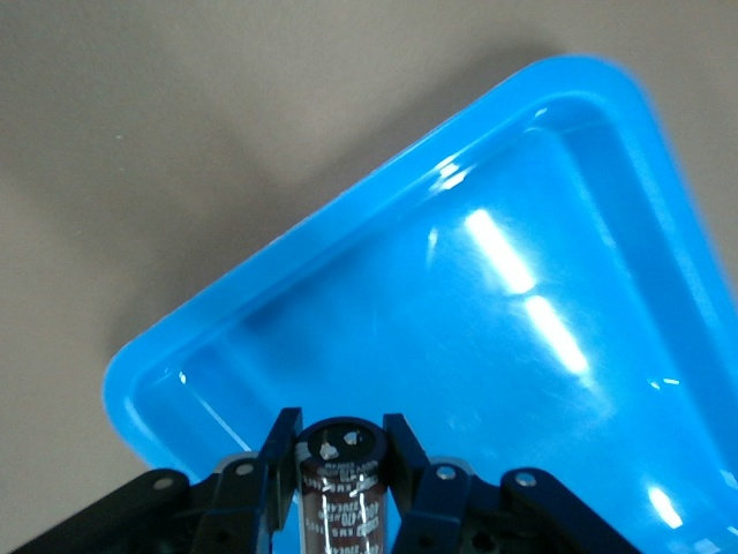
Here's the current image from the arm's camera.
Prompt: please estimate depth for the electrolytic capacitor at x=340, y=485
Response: 4.8 in

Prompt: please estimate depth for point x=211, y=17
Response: 6.9 in

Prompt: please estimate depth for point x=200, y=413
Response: 8.9 in

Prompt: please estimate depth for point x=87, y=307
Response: 8.5 in

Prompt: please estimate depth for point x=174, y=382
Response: 8.5 in

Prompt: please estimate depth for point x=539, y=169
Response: 7.6 in

